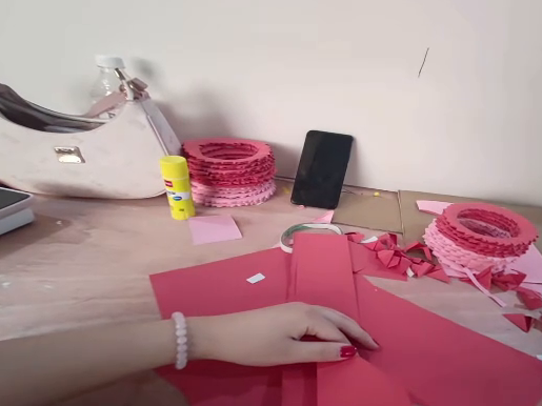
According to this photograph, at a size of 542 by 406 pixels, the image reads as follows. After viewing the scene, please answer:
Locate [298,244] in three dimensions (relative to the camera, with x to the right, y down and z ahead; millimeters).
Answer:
(37, 70, 425)

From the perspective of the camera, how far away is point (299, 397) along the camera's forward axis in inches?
9.22

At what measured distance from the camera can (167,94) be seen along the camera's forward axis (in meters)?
0.57

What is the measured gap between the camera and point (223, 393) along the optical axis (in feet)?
0.84

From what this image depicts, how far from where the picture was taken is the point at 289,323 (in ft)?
0.84

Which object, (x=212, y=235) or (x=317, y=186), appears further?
(x=317, y=186)

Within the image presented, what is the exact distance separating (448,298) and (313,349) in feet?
0.64

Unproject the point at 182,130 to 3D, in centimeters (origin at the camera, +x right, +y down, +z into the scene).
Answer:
(-14.0, -16.1, 61.2)

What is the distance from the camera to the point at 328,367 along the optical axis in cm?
25.0

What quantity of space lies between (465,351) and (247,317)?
0.697 ft

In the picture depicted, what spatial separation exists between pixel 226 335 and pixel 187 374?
0.07 meters

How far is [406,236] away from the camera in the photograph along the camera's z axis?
1.488 feet

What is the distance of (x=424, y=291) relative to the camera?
351 millimetres

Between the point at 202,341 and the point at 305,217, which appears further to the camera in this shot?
the point at 305,217

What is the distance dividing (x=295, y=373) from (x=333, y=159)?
0.39 m

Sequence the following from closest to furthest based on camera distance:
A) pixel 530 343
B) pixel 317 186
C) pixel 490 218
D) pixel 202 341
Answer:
pixel 202 341
pixel 530 343
pixel 490 218
pixel 317 186

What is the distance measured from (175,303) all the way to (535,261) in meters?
0.46

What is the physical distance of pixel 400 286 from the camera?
1.176ft

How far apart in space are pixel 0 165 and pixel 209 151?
257mm

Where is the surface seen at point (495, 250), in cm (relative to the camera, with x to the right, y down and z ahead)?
(26.5, 7.5, 34.4)

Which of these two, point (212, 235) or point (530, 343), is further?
point (212, 235)

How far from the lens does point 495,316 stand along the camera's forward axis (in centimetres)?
31.1

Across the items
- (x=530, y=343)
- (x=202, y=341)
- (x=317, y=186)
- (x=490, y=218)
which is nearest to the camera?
(x=202, y=341)
